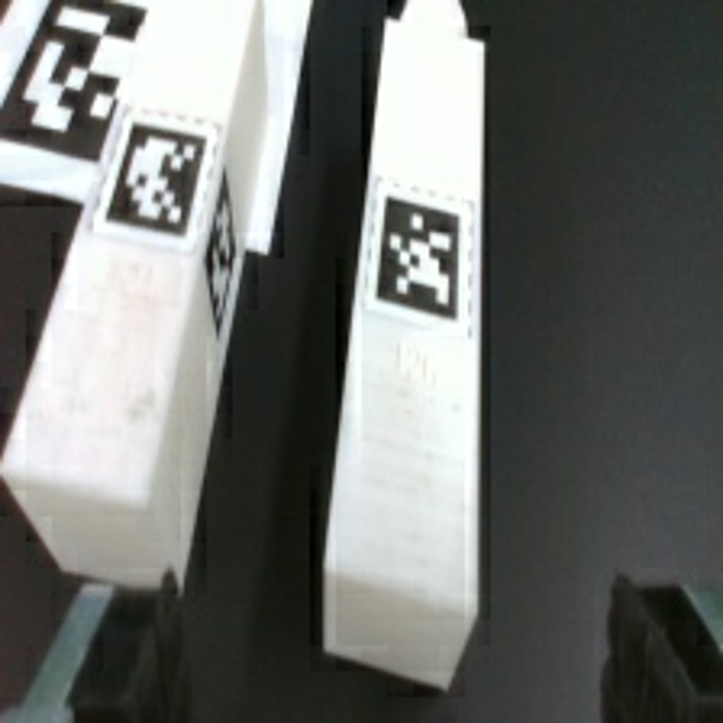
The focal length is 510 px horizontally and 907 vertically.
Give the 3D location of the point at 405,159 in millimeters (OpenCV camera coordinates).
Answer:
(10, -30, 138)

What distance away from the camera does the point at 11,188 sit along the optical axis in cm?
16.3

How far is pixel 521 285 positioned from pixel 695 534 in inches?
2.45

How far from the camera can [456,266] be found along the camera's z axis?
0.414ft

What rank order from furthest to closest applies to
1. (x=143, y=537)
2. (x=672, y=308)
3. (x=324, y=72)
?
(x=324, y=72) → (x=672, y=308) → (x=143, y=537)

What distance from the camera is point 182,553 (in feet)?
0.405

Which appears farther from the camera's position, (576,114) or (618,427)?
(576,114)

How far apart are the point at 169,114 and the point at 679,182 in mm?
174

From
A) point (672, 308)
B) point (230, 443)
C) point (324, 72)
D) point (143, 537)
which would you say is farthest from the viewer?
point (324, 72)

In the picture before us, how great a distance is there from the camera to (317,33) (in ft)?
0.654

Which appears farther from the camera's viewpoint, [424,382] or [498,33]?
[498,33]

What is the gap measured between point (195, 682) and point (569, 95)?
174 millimetres

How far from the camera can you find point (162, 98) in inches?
5.46

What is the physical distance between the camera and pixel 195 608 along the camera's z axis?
0.406 ft

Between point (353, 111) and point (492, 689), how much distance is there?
4.73 inches

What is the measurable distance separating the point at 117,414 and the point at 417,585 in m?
0.065

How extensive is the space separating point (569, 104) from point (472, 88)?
66 millimetres

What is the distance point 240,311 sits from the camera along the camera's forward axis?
15.4 centimetres

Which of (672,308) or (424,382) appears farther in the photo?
(672,308)

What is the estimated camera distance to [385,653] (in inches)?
4.56

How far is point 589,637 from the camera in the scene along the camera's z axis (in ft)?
0.421

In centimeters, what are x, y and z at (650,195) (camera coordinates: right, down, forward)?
(10.2, -3.2, 18.4)

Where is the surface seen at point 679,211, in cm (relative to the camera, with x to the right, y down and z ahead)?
(11.1, -2.9, 18.2)
